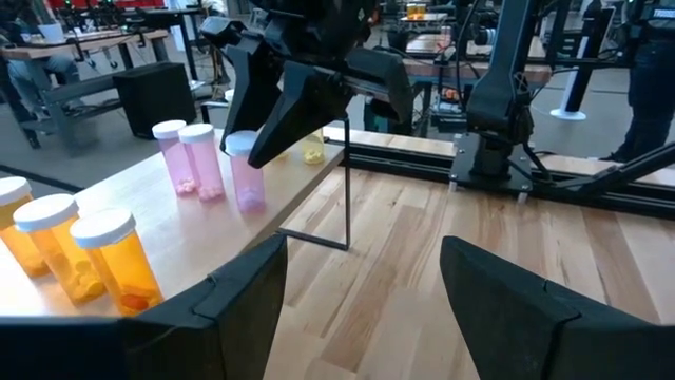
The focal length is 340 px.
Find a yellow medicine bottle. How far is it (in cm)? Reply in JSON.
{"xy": [45, 216], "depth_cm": 17.2}
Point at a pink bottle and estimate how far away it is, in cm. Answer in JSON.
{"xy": [195, 135], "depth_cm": 26.8}
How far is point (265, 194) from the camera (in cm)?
29.8
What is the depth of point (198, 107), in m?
3.459
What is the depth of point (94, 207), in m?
0.293
